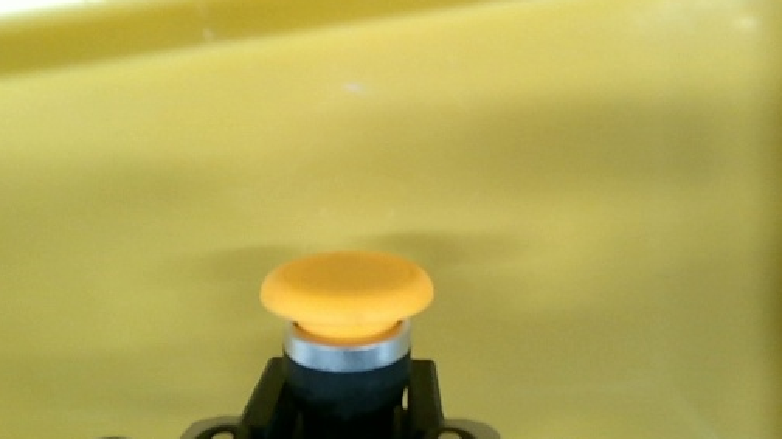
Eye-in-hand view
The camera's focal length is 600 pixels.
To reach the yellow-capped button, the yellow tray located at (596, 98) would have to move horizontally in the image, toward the left.
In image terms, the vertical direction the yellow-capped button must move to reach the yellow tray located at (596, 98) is up.
